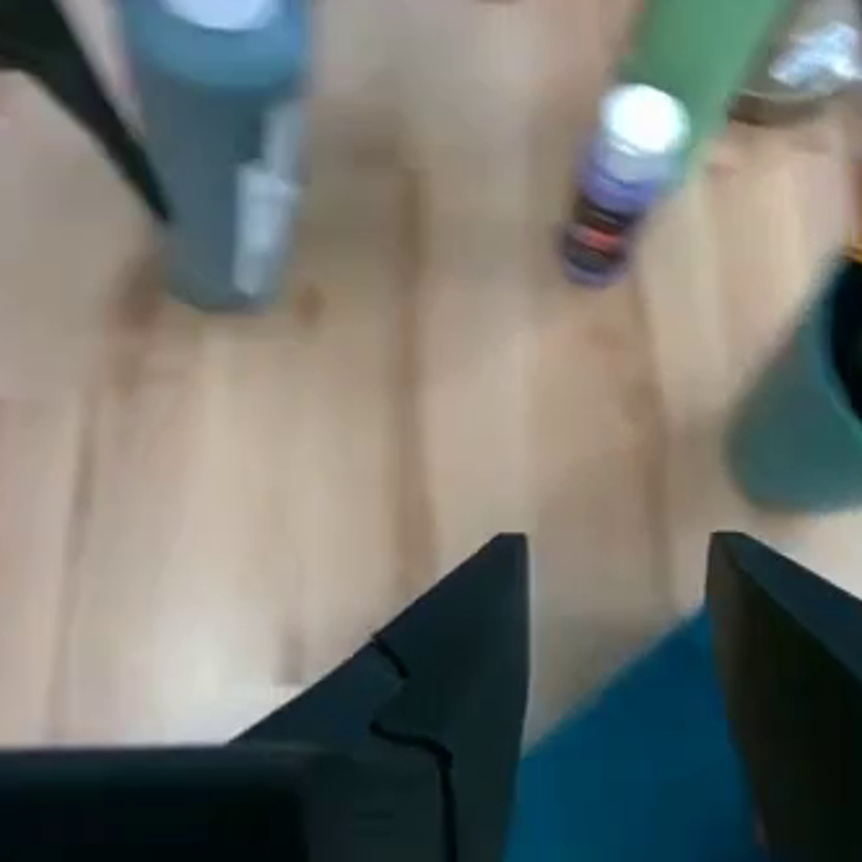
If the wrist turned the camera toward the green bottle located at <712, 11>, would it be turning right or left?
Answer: right
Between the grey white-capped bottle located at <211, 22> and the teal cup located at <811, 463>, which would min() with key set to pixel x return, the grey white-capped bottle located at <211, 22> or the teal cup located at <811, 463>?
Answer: the grey white-capped bottle
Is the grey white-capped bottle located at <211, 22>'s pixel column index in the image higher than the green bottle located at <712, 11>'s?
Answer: no
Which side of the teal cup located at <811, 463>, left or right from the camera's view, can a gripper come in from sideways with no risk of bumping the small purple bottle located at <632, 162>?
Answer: right
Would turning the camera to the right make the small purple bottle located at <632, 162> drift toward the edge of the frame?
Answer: no
